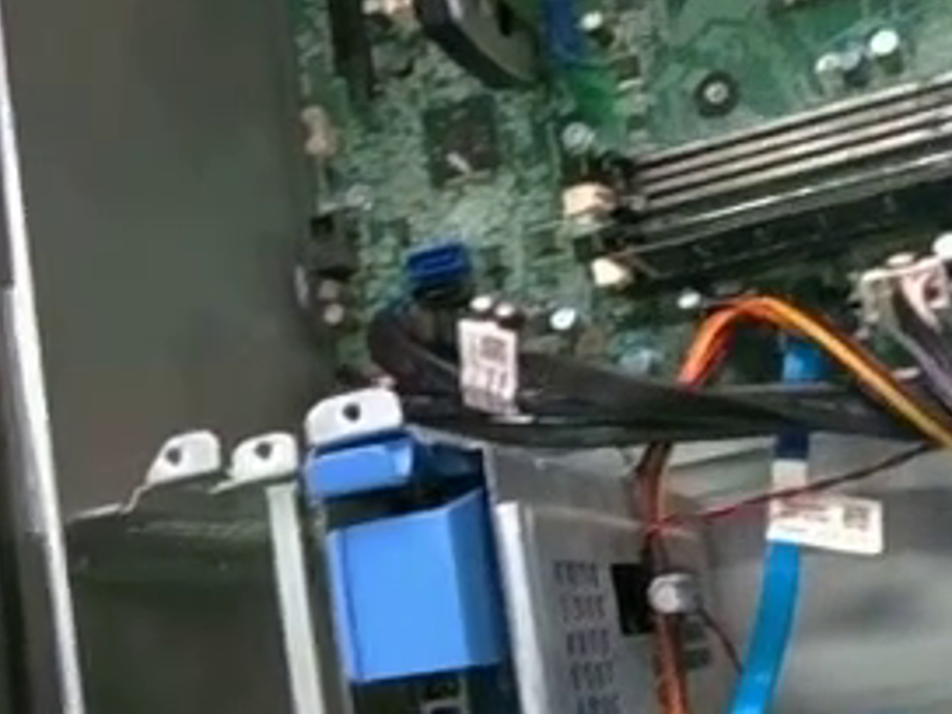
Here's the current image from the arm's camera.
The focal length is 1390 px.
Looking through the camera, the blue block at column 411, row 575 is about 23.1 cm away.
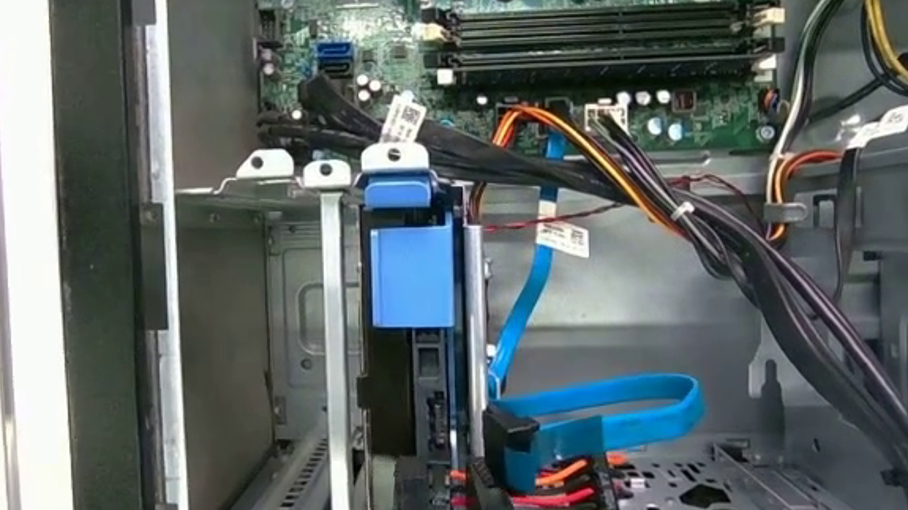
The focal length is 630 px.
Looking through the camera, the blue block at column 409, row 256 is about 16.4 cm away.
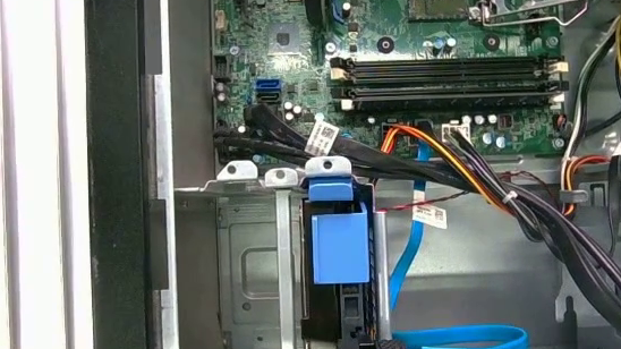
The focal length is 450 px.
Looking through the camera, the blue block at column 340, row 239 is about 17.1 cm away.
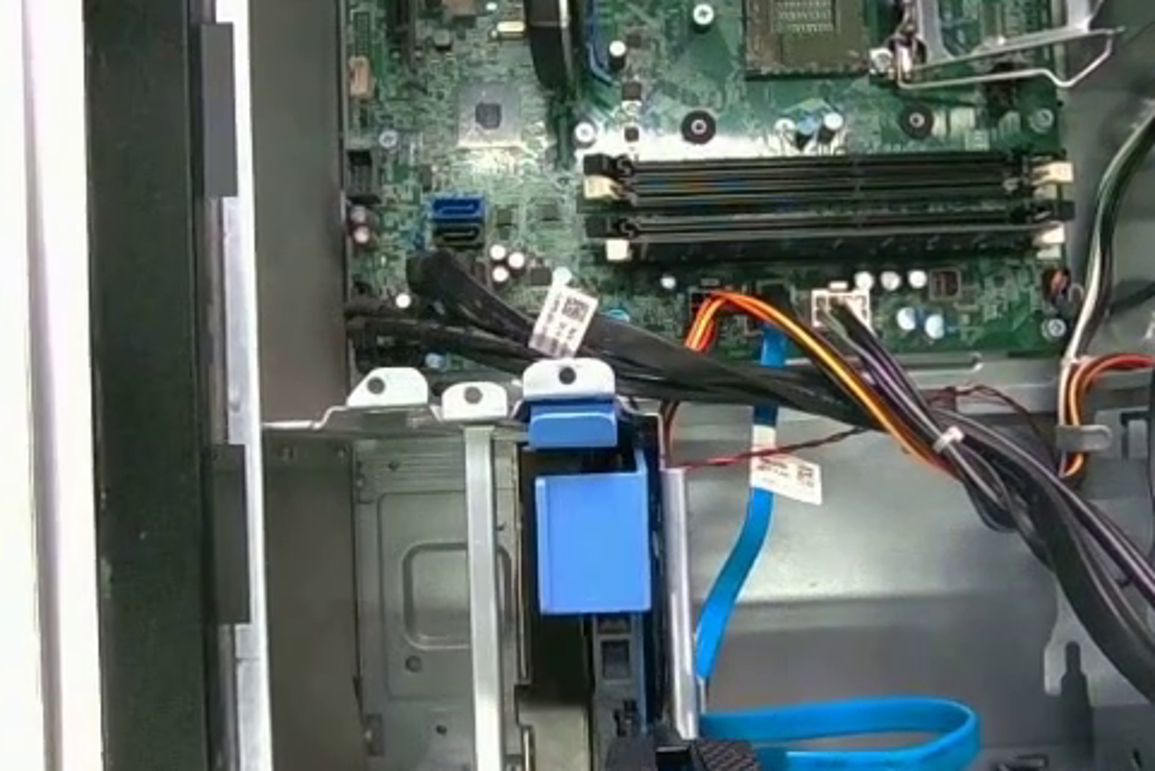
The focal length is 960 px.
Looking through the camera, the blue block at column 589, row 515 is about 18.1 cm away.
